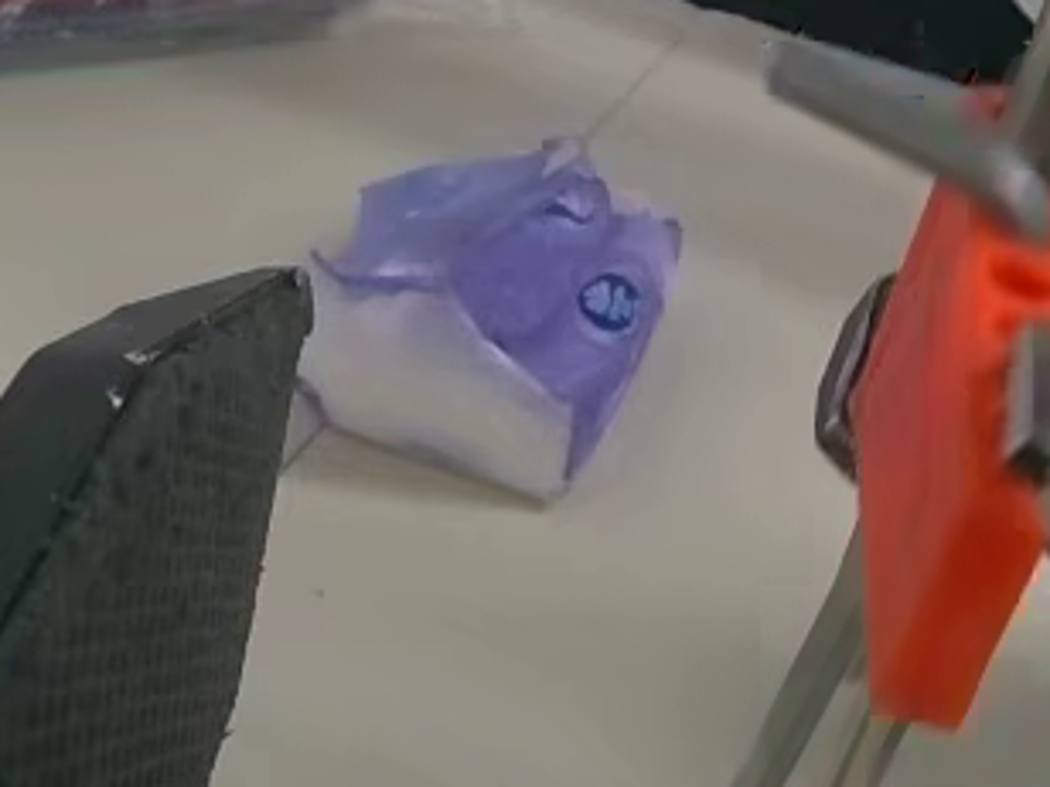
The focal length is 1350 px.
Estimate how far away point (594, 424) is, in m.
0.387
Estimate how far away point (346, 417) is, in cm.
37.6
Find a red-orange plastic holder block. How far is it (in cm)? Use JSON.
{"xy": [949, 519], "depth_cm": 8.7}
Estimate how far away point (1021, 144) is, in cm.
11.0
